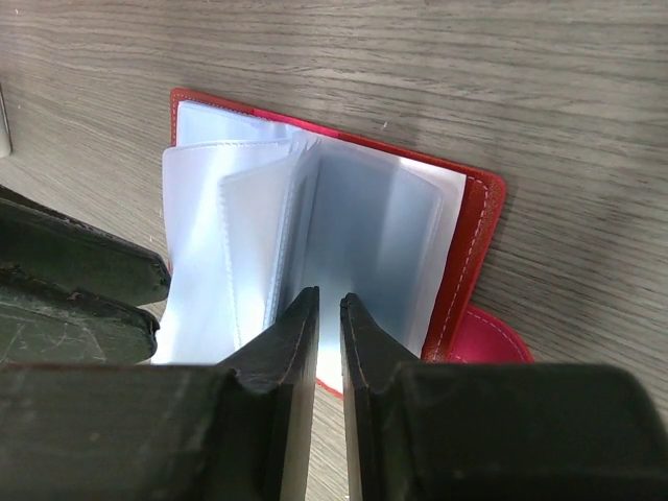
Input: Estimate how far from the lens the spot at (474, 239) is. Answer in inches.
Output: Depth: 4.7 inches.
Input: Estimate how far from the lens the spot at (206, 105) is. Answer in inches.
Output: Depth: 7.0 inches.
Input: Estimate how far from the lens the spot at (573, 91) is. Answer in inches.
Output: Depth: 3.9 inches.
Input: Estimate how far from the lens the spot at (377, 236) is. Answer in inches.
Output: Depth: 5.4 inches.
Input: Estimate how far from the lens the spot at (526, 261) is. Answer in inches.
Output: Depth: 4.5 inches.
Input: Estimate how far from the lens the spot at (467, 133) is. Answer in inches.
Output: Depth: 4.6 inches.
